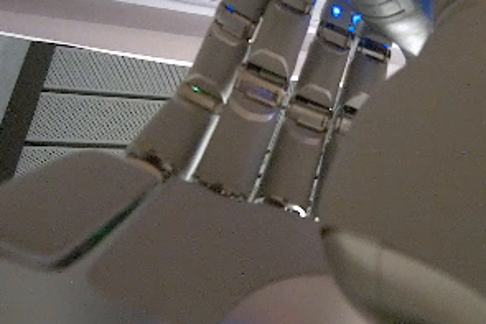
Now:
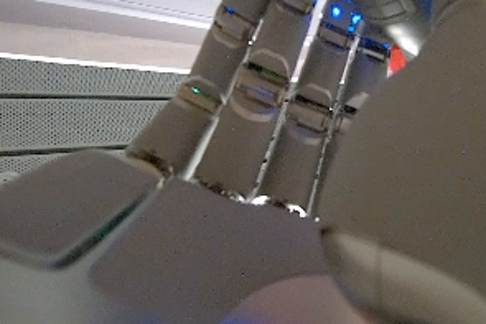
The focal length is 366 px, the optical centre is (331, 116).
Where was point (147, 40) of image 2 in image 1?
hidden
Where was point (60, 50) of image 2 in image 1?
hidden
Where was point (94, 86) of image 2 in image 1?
hidden
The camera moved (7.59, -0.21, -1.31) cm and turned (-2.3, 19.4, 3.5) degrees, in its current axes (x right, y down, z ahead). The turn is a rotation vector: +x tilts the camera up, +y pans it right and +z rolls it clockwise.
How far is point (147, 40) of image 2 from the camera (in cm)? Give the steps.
Match in image 1: hidden, so can't triangulate
Depth ≈ 74.3 cm
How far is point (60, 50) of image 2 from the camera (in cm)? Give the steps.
Match in image 1: hidden, so can't triangulate
Depth ≈ 67.6 cm
